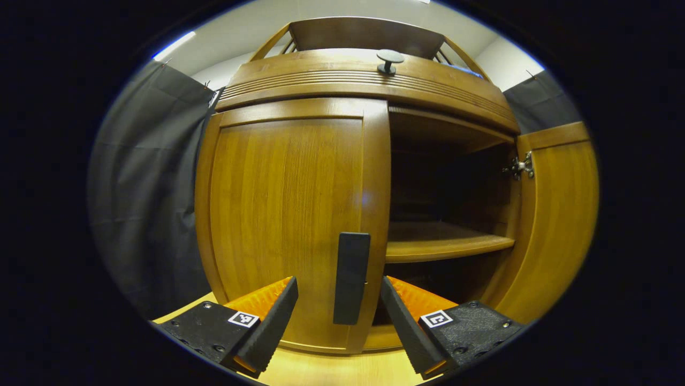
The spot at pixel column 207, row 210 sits 18.4 centimetres from the camera.
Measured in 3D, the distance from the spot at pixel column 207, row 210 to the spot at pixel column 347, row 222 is 19.3 centimetres.
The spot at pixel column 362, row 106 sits 17.9 centimetres from the camera.
